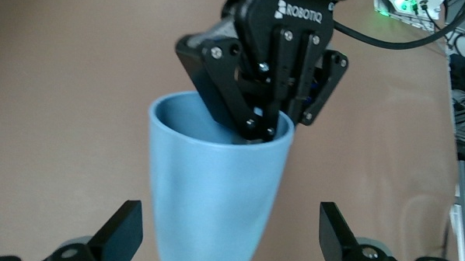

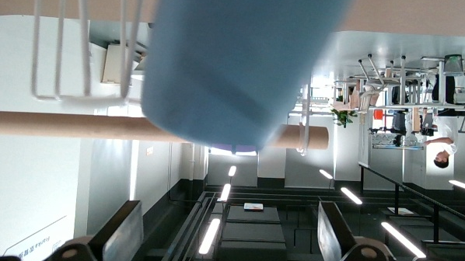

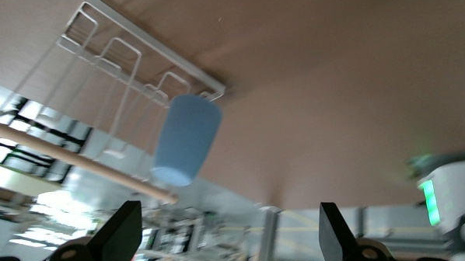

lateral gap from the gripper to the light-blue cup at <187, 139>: 7.2 cm left
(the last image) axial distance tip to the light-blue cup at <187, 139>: 21.9 cm
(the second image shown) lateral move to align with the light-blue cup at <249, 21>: 1.0 cm right
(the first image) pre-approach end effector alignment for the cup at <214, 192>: 0.9 cm left, then 1.3 cm up
